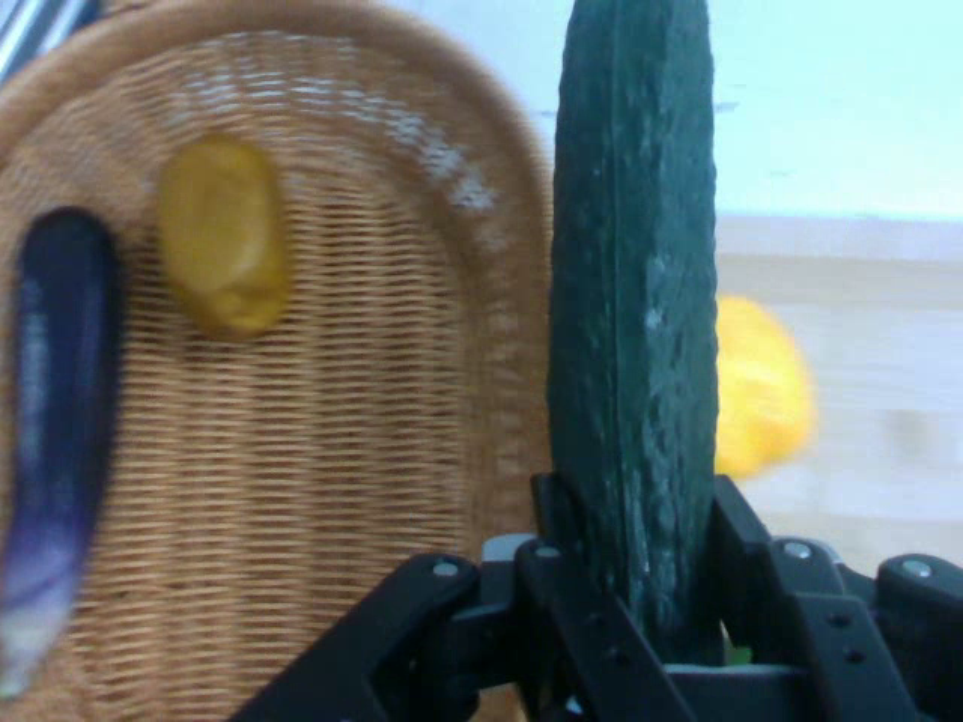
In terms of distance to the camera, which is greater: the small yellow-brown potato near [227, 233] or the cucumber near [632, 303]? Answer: My answer is the small yellow-brown potato.
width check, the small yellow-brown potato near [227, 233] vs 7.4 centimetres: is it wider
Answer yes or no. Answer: No.
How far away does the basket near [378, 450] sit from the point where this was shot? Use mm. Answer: I'd say 391 millimetres.
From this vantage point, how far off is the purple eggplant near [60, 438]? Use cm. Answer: The purple eggplant near [60, 438] sits about 36.1 centimetres away.
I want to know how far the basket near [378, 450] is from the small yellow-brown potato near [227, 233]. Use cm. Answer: That's roughly 10.9 centimetres.
